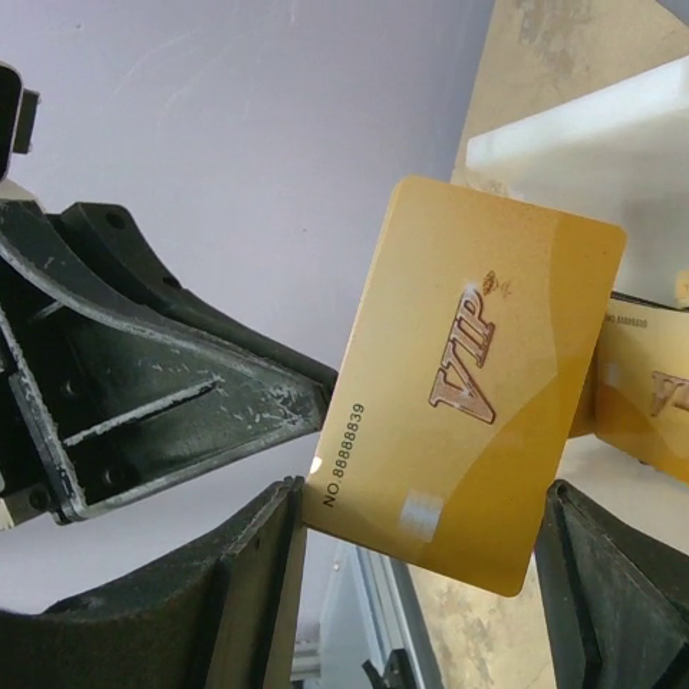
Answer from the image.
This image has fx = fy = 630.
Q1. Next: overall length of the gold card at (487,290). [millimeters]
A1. Around 82 millimeters long.

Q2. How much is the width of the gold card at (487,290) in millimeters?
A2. It measures about 51 millimeters.

